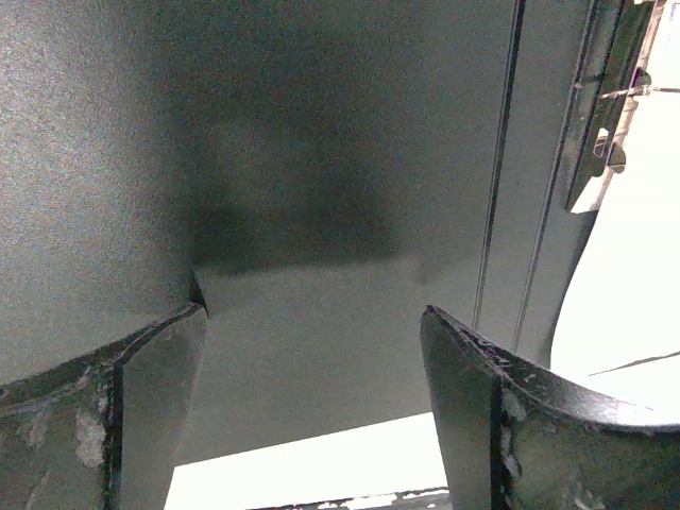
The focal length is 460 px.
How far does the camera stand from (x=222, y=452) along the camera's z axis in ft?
0.682

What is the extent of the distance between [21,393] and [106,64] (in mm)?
70

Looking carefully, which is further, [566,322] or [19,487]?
[566,322]

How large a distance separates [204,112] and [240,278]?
0.055 m

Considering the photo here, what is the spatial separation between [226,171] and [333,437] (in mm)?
150

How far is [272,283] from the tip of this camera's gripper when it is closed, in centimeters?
1.5

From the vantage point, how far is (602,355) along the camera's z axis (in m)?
0.215

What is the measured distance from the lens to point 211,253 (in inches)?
5.40

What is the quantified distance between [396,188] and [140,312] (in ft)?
0.296

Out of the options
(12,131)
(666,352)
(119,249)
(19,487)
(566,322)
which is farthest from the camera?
(666,352)

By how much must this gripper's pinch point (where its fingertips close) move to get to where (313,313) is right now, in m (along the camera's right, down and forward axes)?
(0.000, 0.002, 0.013)

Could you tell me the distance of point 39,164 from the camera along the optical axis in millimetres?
110

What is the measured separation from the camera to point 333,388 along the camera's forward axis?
192mm

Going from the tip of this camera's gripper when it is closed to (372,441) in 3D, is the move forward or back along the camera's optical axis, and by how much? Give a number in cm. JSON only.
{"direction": "forward", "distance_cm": 8.0}

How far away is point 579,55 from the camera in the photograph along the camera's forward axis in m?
0.120

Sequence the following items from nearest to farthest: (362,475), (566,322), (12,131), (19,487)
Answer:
(19,487) < (12,131) < (566,322) < (362,475)

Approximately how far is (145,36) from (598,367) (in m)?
0.231

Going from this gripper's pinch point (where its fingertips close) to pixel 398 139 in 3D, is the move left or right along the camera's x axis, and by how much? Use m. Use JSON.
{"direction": "right", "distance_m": 0.026}

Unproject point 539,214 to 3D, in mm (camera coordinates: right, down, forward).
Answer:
(66, -13, 152)

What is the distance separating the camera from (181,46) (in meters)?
0.100

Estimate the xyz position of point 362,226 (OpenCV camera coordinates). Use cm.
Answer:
(0.7, -0.9, 14.2)

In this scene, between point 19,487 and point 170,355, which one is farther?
point 170,355

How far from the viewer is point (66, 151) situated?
0.110 metres

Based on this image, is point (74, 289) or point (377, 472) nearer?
point (74, 289)

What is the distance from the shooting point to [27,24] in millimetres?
92

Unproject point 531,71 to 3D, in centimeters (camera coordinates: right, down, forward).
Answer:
(5.0, -4.8, 12.0)

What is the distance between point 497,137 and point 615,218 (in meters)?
0.061
